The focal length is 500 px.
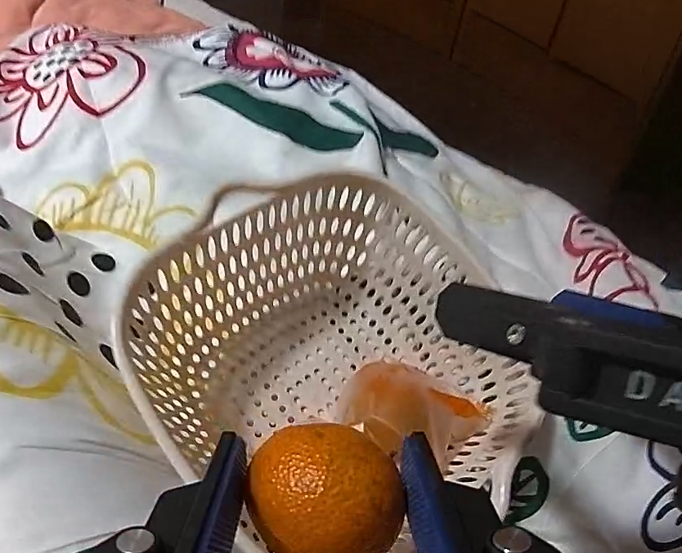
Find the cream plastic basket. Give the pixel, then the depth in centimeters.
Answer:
(260,277), 26.2 centimeters

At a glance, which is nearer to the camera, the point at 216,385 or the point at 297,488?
the point at 297,488

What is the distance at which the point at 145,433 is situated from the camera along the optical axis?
0.183m

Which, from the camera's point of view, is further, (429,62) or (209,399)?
(429,62)

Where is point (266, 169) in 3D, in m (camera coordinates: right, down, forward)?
(-0.053, -0.077, 0.353)

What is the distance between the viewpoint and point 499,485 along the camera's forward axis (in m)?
0.189

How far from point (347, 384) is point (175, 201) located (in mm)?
167

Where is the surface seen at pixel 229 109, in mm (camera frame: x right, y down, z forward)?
(-88, -136, 383)

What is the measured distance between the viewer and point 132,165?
0.337 meters

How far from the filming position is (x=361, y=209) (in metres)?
0.265

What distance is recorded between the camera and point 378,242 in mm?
274

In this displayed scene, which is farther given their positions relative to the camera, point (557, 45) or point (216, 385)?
point (557, 45)

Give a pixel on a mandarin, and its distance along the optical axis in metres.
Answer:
(325, 501), 0.099 metres

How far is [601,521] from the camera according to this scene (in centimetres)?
21.8

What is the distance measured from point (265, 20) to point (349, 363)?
9.142 ft

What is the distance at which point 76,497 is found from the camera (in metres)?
0.129

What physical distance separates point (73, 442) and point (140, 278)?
0.073m

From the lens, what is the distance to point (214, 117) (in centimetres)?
37.7

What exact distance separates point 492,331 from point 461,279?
0.112 meters
